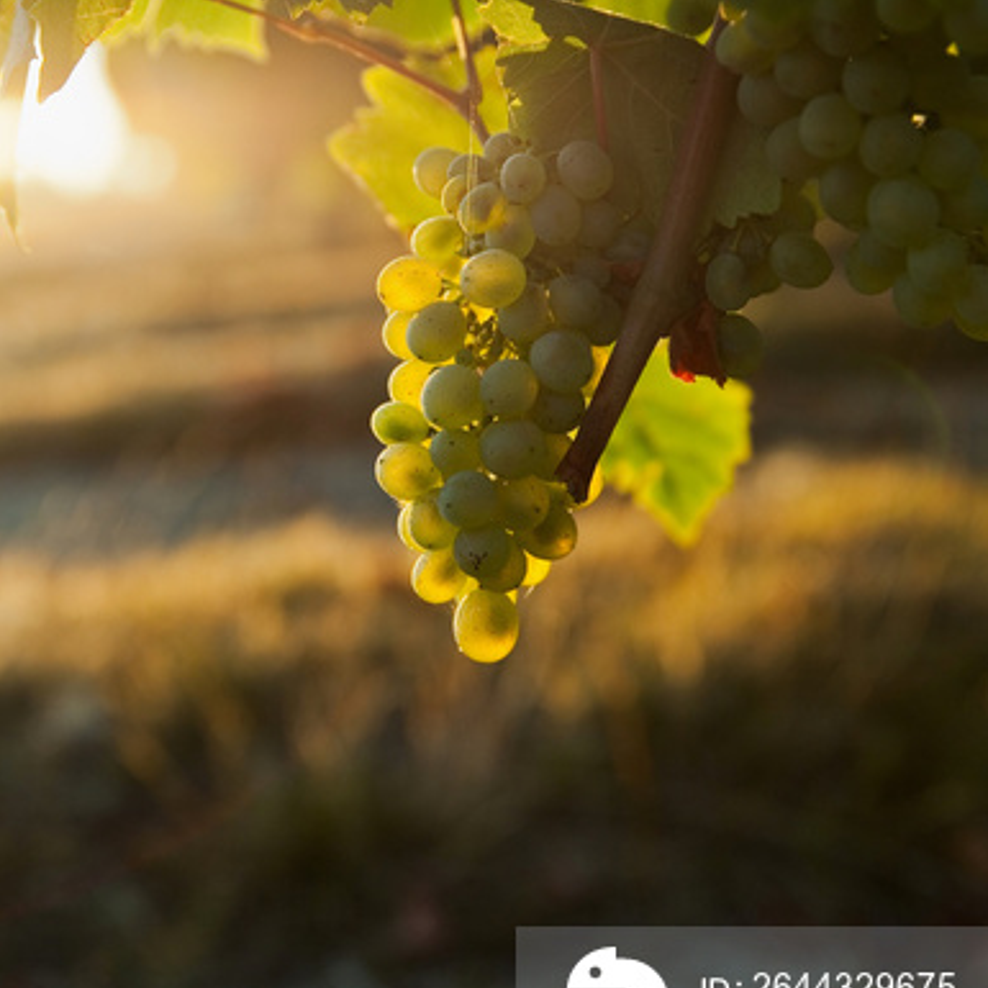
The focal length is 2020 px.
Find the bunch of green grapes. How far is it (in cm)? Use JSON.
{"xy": [496, 370], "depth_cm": 57.2}
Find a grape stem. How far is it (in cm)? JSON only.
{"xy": [660, 265], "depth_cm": 55.5}
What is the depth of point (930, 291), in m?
0.548
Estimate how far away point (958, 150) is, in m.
0.538
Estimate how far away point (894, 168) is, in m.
0.536
